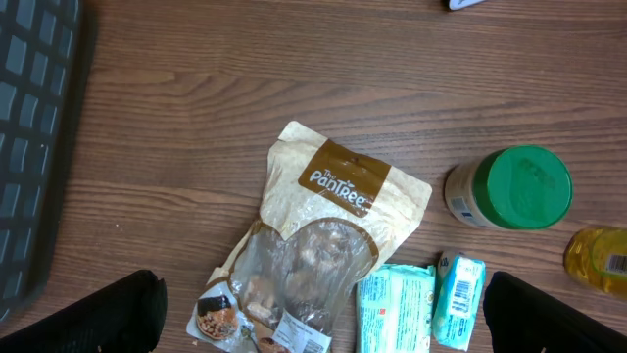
Suppose an object were set at the exact midpoint of the food packet located at (397, 289) and the green-lidded jar. Would it show up left of the food packet located at (397, 289) in the image? Answer in JSON.
=> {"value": "no"}
After an up-down flip of the picture, where would the green-lidded jar sit relative to the food packet located at (397, 289): left or right? Answer in JSON.
=> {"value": "right"}
Which sideways error, right or left from the camera's view, does the teal tissue pack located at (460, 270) have when the gripper is the reference? Answer in JSON.
=> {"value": "right"}
If this image were rotated 180 degrees, which side of the gripper would the teal tissue pack be on, right or left? Answer in JSON.
=> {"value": "left"}
